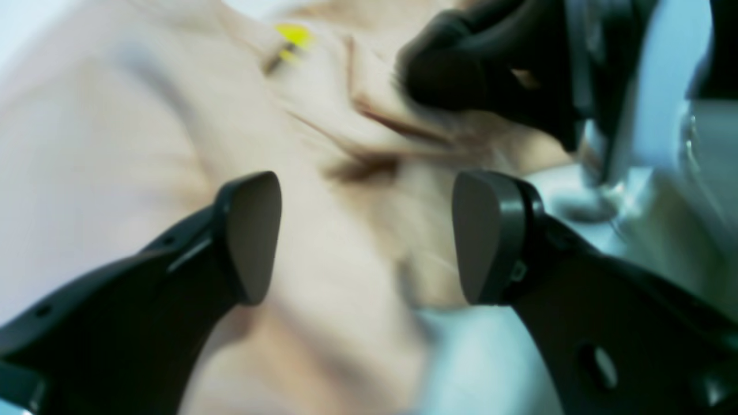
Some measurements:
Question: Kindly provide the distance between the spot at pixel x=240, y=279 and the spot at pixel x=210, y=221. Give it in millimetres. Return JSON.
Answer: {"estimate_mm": 17}

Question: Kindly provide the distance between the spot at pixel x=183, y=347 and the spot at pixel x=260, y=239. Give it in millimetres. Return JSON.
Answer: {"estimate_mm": 34}

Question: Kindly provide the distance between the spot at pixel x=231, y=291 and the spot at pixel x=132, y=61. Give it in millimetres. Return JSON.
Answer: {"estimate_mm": 141}

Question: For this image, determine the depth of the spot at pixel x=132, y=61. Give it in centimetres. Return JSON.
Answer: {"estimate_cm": 15.2}

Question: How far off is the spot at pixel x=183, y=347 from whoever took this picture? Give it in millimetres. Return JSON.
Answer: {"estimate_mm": 71}

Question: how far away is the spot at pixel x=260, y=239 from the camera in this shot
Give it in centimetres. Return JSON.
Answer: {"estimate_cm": 9.5}

